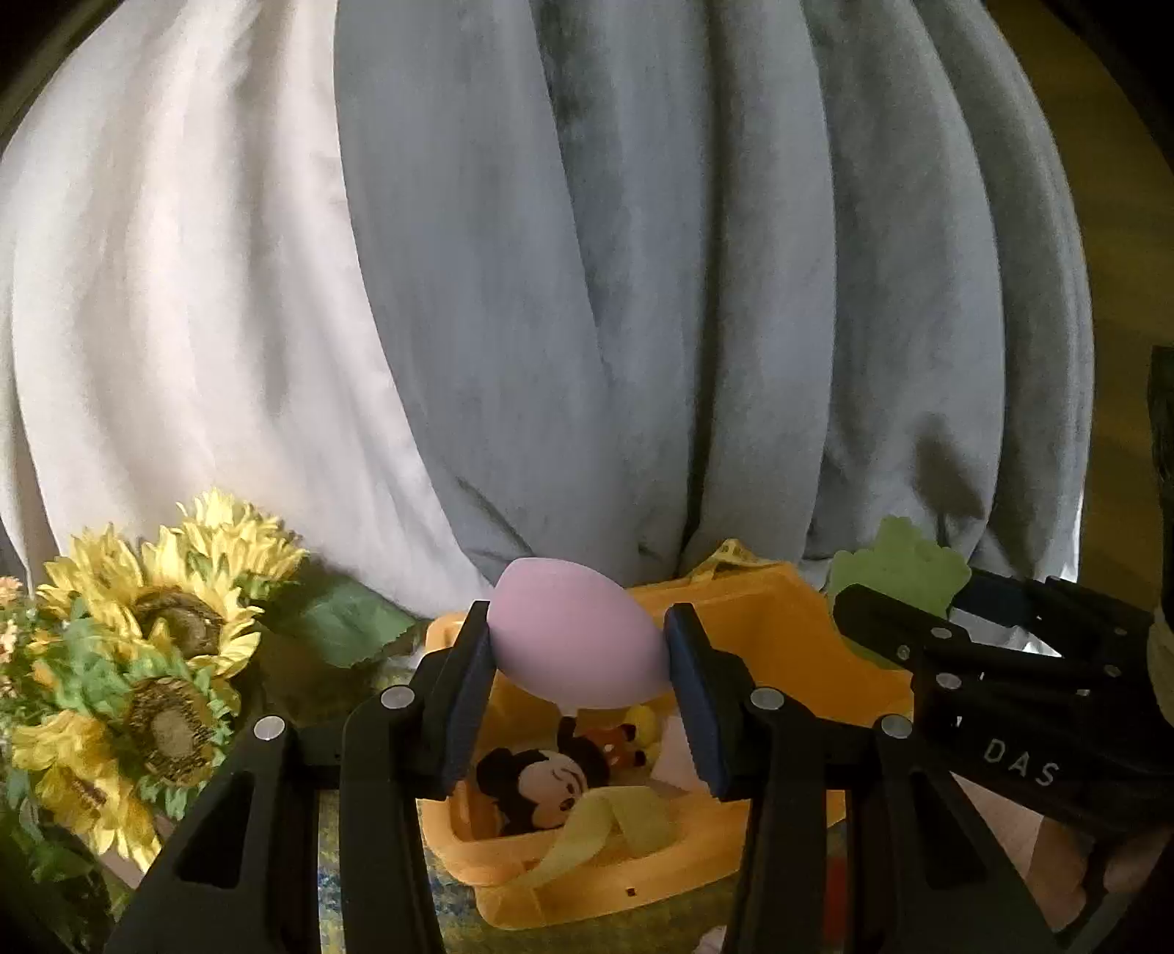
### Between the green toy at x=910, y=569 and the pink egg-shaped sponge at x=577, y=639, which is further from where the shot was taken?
The green toy

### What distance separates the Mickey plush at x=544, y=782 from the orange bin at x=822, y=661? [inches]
About 8.5 in

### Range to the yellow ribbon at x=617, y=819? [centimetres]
About 15.1 cm

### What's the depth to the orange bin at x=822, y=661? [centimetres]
About 28.7 cm

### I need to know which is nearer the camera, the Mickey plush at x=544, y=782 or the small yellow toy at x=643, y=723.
The Mickey plush

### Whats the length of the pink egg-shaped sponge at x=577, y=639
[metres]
About 0.050 m

